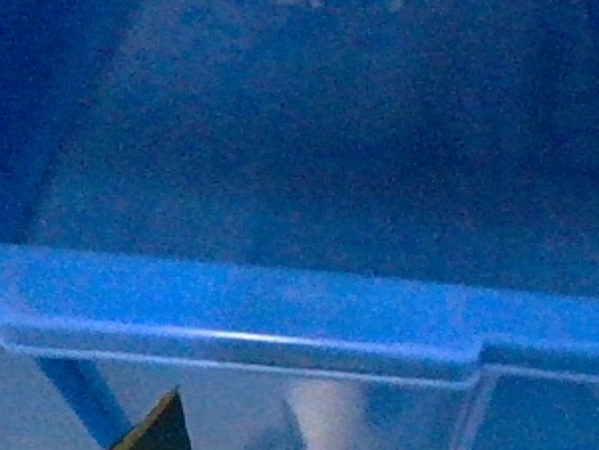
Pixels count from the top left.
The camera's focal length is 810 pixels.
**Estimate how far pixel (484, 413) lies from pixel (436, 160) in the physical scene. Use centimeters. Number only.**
24.7

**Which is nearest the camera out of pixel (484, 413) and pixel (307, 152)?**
pixel (484, 413)

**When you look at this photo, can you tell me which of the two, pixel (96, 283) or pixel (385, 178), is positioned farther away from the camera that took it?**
pixel (385, 178)

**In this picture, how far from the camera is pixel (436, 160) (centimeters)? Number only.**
47.3

